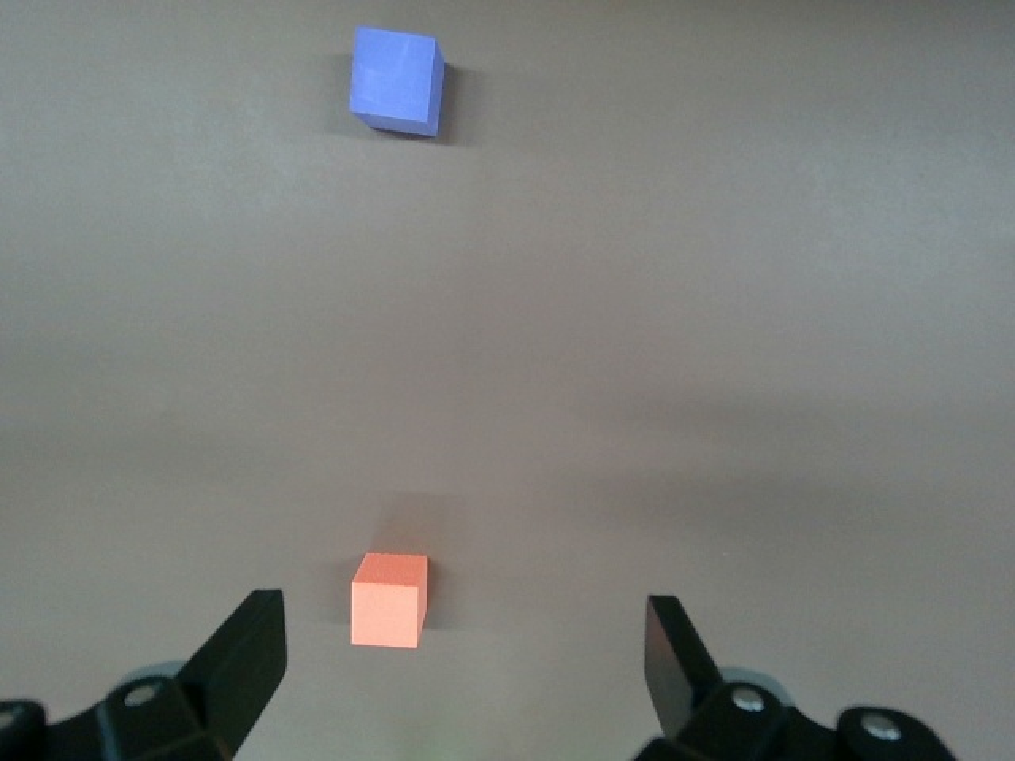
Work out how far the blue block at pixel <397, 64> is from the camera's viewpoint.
The camera is separated from the blue block at pixel <397, 64> by 45.3 cm.
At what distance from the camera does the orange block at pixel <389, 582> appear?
Along the camera's viewing axis, the orange block at pixel <389, 582> is 55.8 cm out.
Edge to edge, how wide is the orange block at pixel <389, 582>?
Measured across, the orange block at pixel <389, 582> comes to 6.7 cm.
